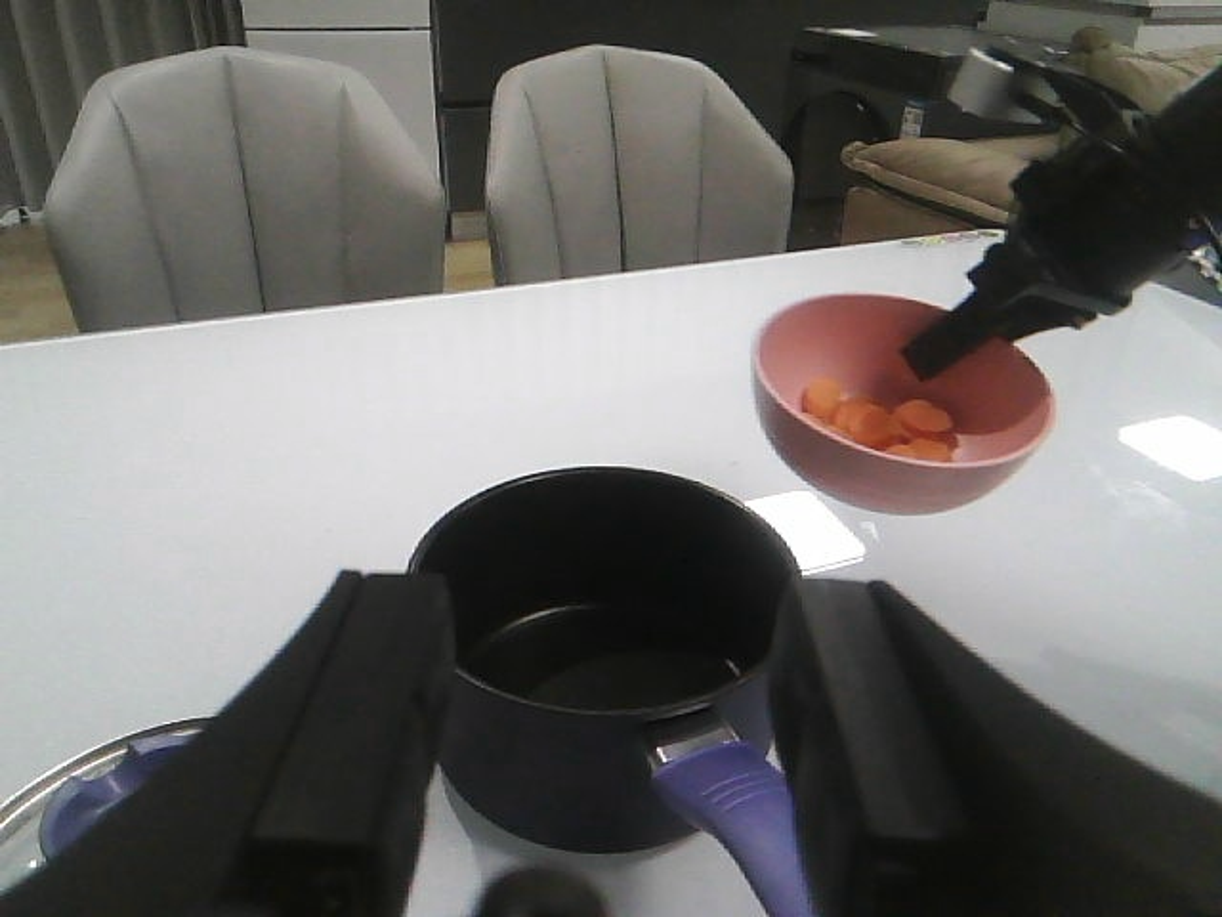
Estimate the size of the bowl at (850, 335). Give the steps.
Actual size ≈ 12.5 cm
Edges: (757, 404), (1053, 404)
Size in the image = 1053 − 757 = 296 px
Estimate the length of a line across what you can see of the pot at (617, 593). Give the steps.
Actual size ≈ 17.4 cm
Edges: (600, 469), (613, 850)
Size in the image = √((613 − 600)² + (850 − 469)²) = 381 px
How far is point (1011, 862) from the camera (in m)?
0.074
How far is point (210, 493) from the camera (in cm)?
61.0
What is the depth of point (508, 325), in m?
0.864
